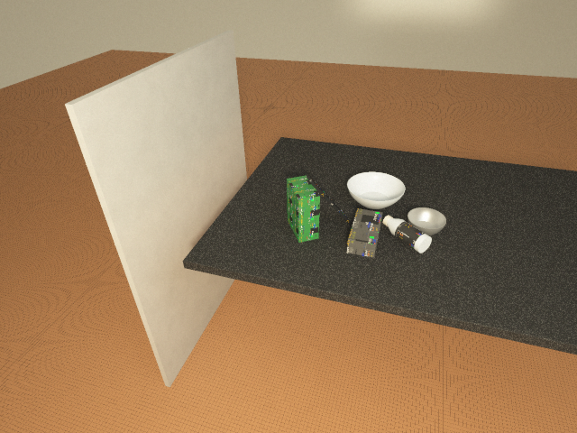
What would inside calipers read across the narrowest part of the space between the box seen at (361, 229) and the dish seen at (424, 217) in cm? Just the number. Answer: 7.2
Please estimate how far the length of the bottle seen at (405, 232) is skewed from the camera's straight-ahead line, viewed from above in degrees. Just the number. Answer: 33
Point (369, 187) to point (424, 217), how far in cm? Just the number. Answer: 22.2
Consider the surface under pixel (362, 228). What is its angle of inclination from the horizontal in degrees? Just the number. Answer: 0
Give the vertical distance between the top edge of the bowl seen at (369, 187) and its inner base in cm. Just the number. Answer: 5.4
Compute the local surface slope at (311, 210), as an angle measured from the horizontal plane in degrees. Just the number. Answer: 90
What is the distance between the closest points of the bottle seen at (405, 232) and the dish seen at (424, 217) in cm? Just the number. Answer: 0.9
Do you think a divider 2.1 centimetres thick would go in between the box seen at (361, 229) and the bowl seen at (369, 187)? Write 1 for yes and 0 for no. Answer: 1
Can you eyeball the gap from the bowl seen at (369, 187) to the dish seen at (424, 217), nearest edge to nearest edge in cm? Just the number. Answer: 5.3
